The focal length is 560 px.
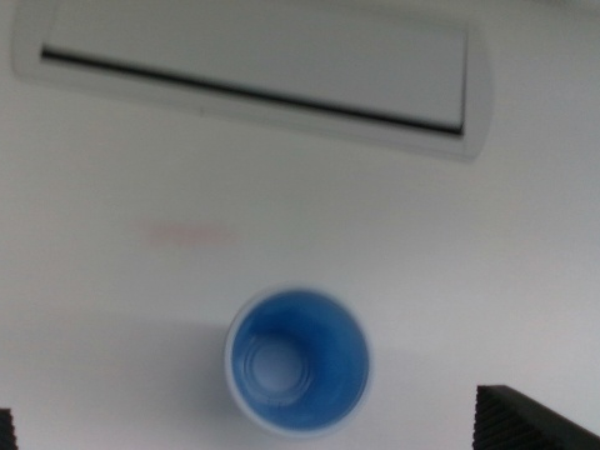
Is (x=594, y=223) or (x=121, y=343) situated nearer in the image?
(x=121, y=343)

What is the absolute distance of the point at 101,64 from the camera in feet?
1.221

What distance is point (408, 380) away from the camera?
344 mm

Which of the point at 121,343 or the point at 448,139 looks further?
the point at 448,139

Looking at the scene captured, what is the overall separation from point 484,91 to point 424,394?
0.702ft

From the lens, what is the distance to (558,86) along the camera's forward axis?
412 millimetres

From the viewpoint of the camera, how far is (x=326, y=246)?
357mm

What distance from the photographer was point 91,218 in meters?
0.341

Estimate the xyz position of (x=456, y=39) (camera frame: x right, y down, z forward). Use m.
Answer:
(0.113, -0.135, 0.418)

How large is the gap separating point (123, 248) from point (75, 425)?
10.3cm

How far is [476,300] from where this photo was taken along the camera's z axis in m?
0.360

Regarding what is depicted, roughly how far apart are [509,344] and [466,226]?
0.254ft

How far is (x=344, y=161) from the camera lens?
0.376 meters

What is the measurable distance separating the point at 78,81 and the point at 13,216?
0.098 metres

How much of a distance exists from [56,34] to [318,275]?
9.34 inches

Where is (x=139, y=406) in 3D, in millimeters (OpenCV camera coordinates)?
(-91, 104, 319)

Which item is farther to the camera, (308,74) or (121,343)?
(308,74)

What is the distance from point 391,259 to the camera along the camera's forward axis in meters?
0.361

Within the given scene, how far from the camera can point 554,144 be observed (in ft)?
1.313

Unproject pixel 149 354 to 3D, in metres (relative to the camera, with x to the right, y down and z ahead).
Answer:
(-0.088, 0.075, 0.326)

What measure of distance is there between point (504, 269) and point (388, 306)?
80 millimetres
